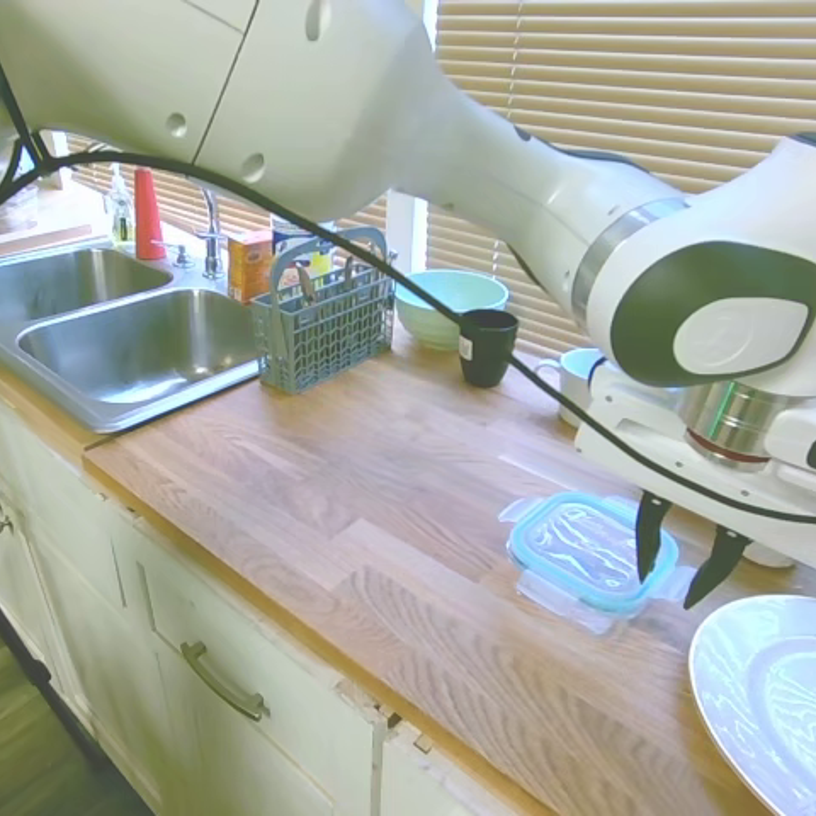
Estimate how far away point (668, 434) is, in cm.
46.9
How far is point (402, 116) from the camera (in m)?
0.259
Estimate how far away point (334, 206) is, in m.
0.280
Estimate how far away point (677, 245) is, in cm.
32.2
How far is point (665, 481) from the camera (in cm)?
48.3
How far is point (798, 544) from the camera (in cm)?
43.6
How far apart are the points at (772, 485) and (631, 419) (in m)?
0.096
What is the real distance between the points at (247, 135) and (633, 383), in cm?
34.4
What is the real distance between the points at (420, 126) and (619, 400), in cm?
28.5
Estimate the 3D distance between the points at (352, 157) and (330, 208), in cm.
2.9
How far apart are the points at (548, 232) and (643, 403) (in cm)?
14.7
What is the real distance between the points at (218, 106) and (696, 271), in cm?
22.9
